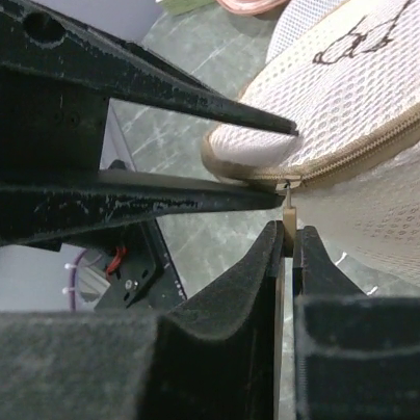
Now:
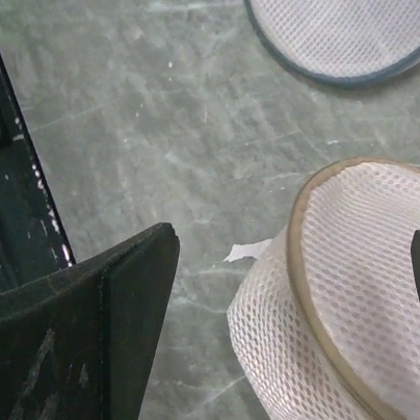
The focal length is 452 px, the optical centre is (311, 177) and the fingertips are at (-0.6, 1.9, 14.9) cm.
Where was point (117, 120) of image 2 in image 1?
[216, 226]
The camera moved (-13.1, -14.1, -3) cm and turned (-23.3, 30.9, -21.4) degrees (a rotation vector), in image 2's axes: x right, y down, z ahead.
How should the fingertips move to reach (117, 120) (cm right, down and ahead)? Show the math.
Same point in image 1: (216, 226)
Lens distortion: small
Without the rotation = (216, 226) rotated by (23.3, -30.9, 21.4) degrees = (-99, -96)
Shift in x = -99 - 117 = -216 px
Pixels from centre = -99 - 311 = -410 px
Depth = (focal length * move right - pixels from centre * move ahead) / shift = (452 * (-13.1) - (-410) * (-3)) / (-216) = (-5921.2 - 1230) / (-216) = -7151.2 / (-216) = 33.1 cm
Right of the camera ~ -14.3 cm
Down from the camera ~ -4.3 cm
Offset = (right, down, depth) - fingertips = (-14.3, -4.3, 33.1) - (-0.6, 1.9, 14.9) = (-13.7, -6.2, 18.2) cm
Between the fingers? no
